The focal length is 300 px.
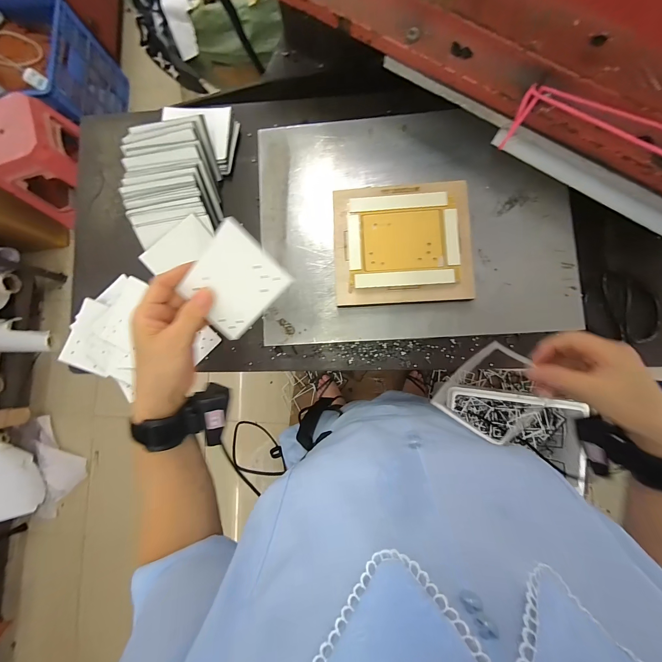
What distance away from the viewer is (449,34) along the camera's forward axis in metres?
0.33

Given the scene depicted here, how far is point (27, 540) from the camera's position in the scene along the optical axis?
1.34 metres

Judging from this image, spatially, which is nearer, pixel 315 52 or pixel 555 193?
pixel 555 193

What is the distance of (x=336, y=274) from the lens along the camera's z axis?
0.40 m

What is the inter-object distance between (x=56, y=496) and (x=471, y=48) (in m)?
2.07

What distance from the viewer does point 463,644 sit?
138mm

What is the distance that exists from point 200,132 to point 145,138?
7.8 centimetres

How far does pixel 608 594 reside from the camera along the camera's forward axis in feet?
0.58

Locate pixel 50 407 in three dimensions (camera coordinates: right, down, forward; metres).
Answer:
(-1.370, 0.376, 1.454)

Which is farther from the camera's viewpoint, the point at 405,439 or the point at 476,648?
the point at 405,439

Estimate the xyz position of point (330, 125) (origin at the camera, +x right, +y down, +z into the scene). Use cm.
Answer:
(-0.1, -29.6, 43.0)

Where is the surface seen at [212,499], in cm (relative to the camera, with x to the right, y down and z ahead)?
(-14.4, 20.5, 35.9)

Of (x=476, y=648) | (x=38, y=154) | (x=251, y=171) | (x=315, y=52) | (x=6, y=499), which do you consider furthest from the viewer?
(x=6, y=499)

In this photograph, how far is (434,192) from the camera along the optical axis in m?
0.38

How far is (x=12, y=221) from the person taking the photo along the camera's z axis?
1335 mm

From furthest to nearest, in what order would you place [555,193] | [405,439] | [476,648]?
[555,193] > [405,439] > [476,648]

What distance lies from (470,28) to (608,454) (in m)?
0.48

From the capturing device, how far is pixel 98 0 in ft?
4.67

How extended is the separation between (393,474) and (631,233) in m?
0.45

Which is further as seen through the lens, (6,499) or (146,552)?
(6,499)

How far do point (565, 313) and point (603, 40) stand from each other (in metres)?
0.28

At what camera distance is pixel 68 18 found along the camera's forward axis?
1.28 metres

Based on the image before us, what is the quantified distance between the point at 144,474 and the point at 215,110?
1.629 ft
